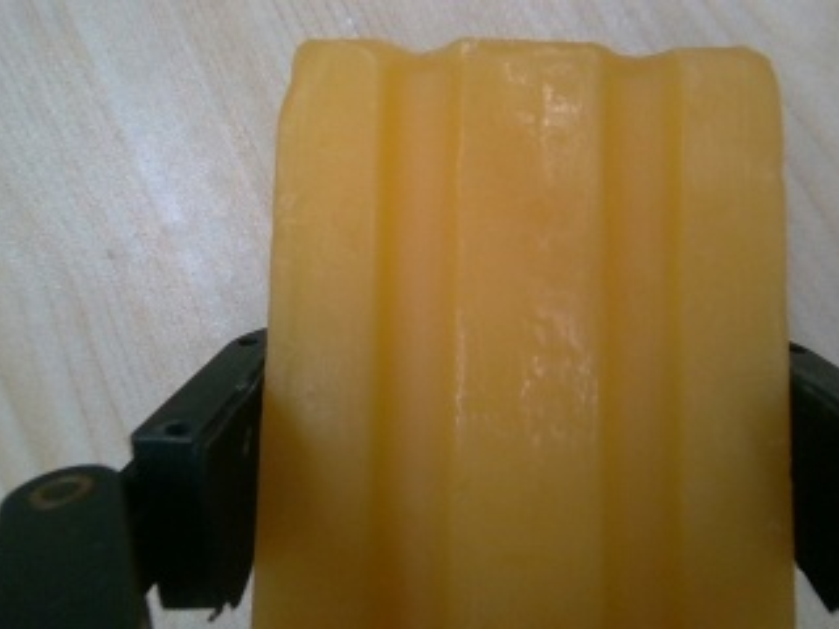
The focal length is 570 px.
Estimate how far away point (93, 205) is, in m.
0.11
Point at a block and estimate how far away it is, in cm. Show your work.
Pixel: (528, 342)
Opposite edges: (271, 334), (787, 334)
Apparent size = 787 − 271 = 516 px
True size ≈ 6.9 cm
Depth = focal length × true size / apparent size = 570 × 6.9 / 516 = 7.6 cm
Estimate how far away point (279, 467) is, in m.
0.07
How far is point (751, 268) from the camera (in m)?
0.08
